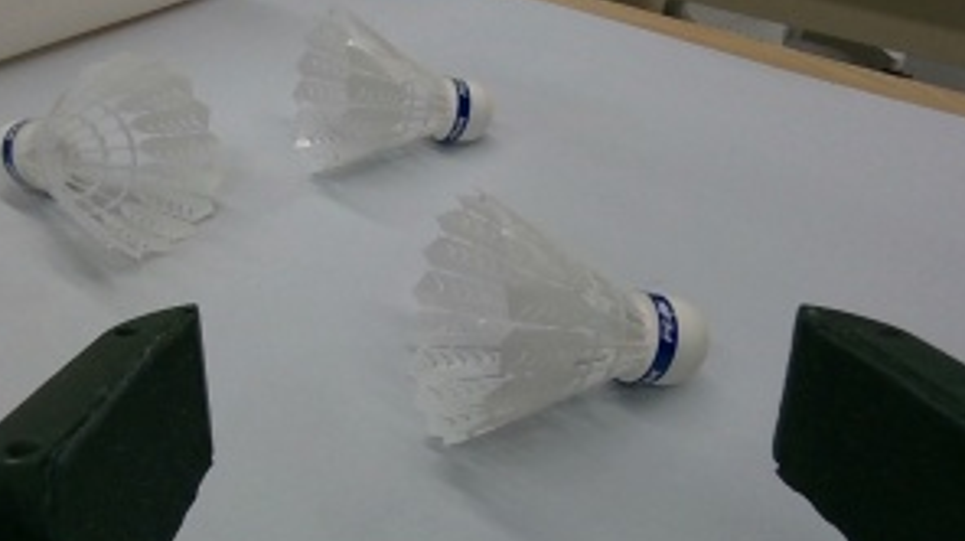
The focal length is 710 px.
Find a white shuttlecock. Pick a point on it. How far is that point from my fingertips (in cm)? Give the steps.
Where the fingertips would meet: at (485, 337), depth ≈ 11.2 cm
White shuttlecock: at (115, 154), depth ≈ 24.1 cm
Ahead = object depth - fingertip depth = 24.1 - 11.2 = 12.9 cm
Right of the fingertips ≈ -11.5 cm
Down from the fingertips ≈ -5.5 cm
Distance = √(ahead² + right² + down²) = √(12.9² + (-11.5)² + (-5.5)²) = 18.1 cm
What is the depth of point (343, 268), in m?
0.238
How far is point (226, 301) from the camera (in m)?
0.224
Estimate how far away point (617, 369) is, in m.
0.187
